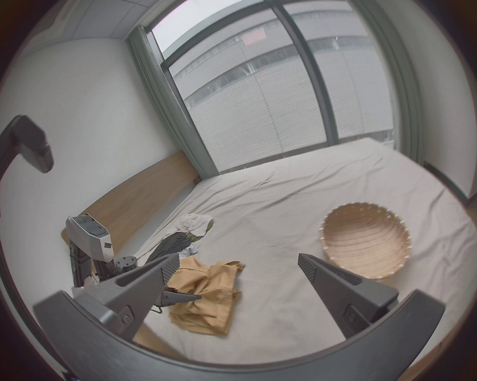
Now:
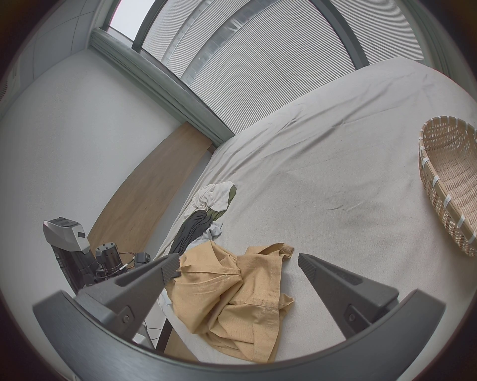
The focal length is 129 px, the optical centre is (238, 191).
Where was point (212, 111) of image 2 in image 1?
[206, 149]
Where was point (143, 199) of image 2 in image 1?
[129, 208]
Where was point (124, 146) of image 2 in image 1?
[124, 154]
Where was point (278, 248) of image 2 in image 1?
[236, 263]
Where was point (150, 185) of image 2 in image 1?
[138, 198]
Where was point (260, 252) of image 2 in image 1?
[225, 264]
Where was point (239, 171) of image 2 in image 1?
[217, 209]
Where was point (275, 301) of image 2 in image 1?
[231, 287]
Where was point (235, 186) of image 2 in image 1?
[213, 220]
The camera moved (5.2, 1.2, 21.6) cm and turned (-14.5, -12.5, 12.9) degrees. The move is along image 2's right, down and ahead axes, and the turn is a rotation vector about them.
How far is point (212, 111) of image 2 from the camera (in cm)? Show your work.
Match in image 1: (206, 149)
Lens distortion: too large to triangulate
Estimated depth ≈ 122.4 cm
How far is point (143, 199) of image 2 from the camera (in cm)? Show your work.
Match in image 1: (129, 208)
Lens distortion: too large to triangulate
Estimated depth ≈ 83.5 cm
